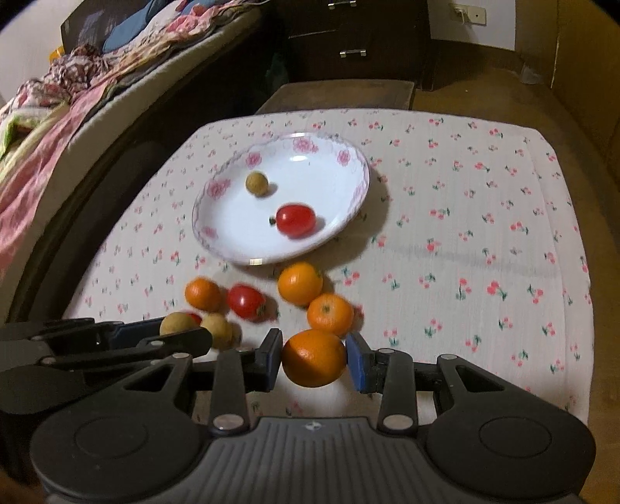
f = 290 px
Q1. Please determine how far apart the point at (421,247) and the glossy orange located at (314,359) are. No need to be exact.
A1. 0.15 m

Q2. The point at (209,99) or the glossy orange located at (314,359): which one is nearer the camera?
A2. the glossy orange located at (314,359)

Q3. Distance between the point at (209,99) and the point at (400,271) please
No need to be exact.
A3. 0.65 m

